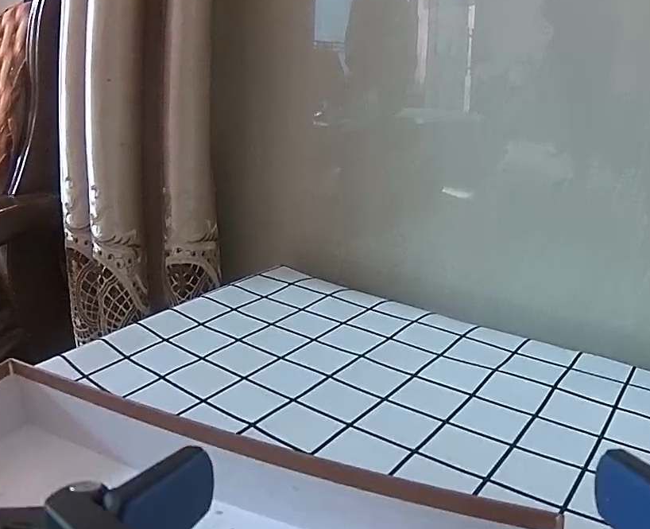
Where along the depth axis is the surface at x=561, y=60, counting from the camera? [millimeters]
437 millimeters.
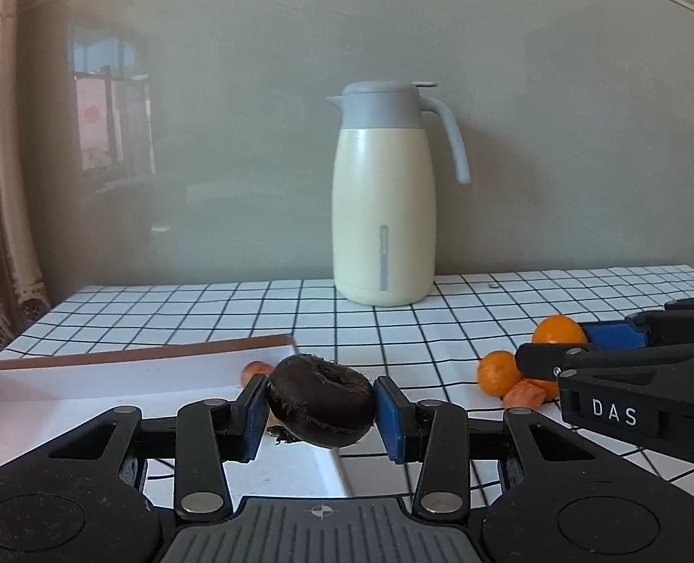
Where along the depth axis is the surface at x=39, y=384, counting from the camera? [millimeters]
293 millimeters.
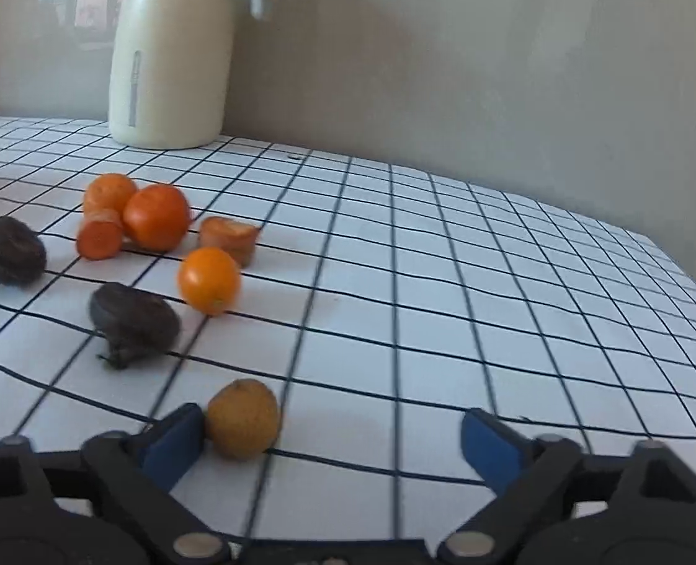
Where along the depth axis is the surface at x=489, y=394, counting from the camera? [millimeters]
213 millimeters.
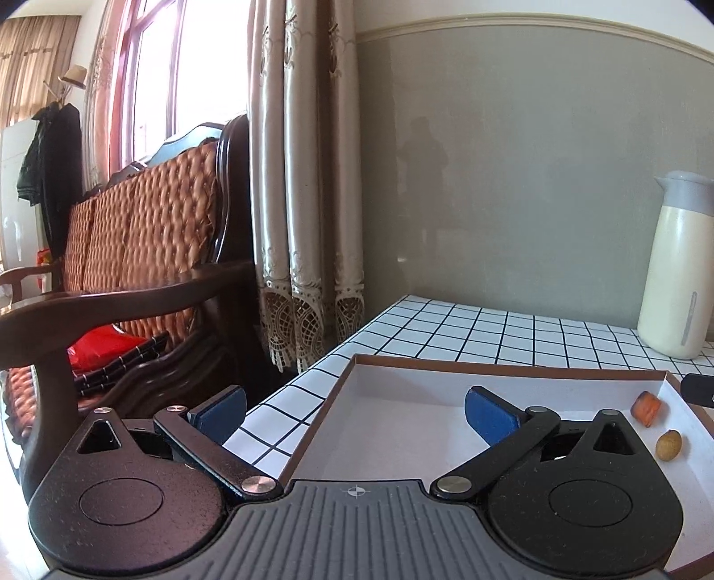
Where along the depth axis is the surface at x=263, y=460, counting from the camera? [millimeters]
232 millimeters.
